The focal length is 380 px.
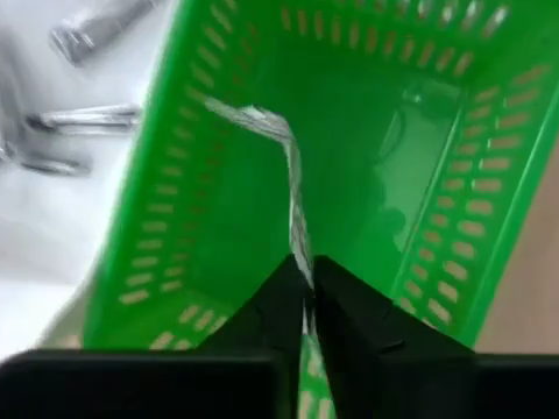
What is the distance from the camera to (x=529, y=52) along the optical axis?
0.116 m

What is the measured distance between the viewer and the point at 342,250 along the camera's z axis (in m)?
0.164

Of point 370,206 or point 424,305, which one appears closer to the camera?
point 424,305

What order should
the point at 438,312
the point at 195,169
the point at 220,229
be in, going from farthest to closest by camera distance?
the point at 220,229 → the point at 195,169 → the point at 438,312

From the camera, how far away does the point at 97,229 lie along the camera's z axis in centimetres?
18.2

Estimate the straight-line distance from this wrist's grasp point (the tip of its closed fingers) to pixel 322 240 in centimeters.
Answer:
5.7

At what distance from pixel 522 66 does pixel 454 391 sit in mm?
118

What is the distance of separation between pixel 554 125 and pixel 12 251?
232mm

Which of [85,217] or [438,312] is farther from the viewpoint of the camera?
[85,217]

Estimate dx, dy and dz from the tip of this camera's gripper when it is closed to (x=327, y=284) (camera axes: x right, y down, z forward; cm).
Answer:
(0.3, -0.3, -2.4)

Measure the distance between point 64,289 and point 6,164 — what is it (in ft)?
0.223

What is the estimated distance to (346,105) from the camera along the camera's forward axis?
161mm

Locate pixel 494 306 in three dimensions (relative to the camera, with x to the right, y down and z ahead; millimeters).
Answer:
(89, 40, 156)

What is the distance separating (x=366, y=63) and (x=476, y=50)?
0.043 m

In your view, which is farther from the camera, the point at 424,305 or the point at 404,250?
the point at 404,250

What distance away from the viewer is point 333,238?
164 mm

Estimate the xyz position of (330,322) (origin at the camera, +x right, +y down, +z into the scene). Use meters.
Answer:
(0.011, 0.025, 0.083)

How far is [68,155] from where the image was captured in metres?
0.181

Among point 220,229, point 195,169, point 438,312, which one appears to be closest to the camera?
point 438,312

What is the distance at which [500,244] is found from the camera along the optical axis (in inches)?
4.07

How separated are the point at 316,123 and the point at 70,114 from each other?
0.383 feet

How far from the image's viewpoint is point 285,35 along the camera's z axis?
0.162 m

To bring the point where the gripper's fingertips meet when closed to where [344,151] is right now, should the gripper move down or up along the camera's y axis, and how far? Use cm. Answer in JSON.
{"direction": "up", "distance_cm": 4.5}

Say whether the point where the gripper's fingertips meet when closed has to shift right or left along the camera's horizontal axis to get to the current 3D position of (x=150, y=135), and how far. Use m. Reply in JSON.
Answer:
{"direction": "left", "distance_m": 0.049}

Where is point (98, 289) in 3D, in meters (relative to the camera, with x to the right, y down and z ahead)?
(-0.060, 0.026, 0.123)

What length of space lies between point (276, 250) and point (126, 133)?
8.9 cm

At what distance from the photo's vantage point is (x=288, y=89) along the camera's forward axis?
0.166 m
